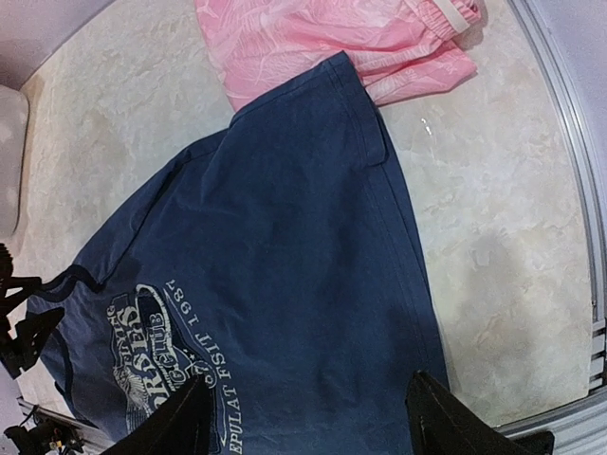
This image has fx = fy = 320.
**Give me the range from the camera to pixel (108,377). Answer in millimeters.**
Its depth is about 385 millimeters.

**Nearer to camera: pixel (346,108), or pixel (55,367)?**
Pixel (346,108), by the look of it.

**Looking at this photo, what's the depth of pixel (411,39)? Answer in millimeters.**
Somewhere near 245 millimeters.

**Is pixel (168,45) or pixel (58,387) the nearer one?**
It looks like pixel (168,45) is nearer.

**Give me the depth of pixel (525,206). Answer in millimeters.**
252 millimeters from the camera.

